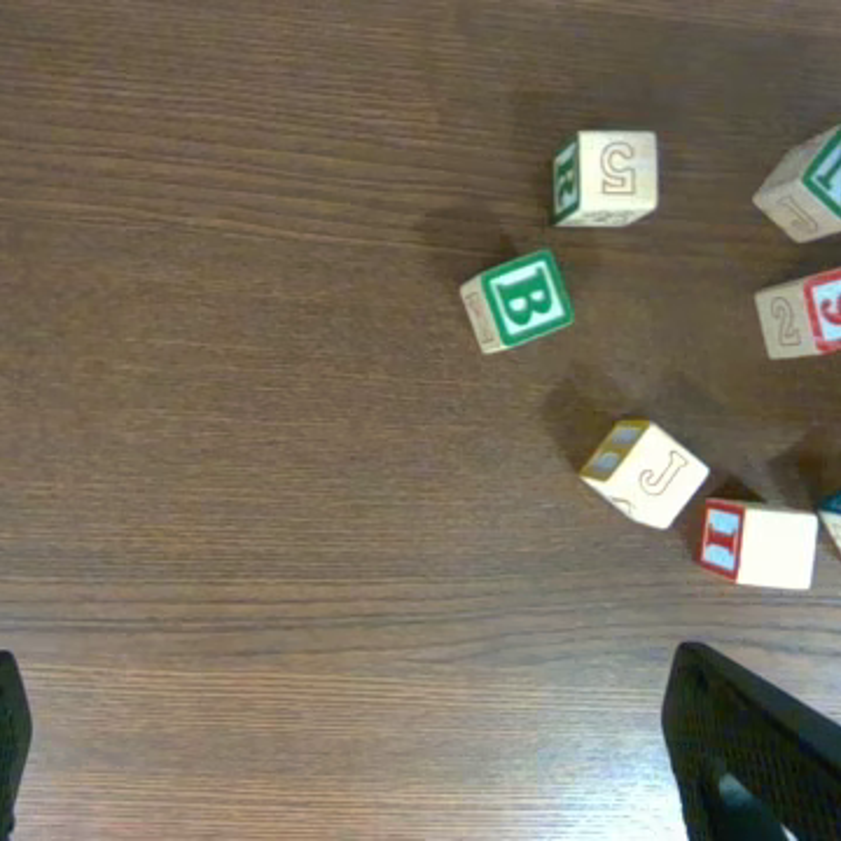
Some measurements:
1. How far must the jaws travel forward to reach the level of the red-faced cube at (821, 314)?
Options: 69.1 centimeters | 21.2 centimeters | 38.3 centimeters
21.2 centimeters
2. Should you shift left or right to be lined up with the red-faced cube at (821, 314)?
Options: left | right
right
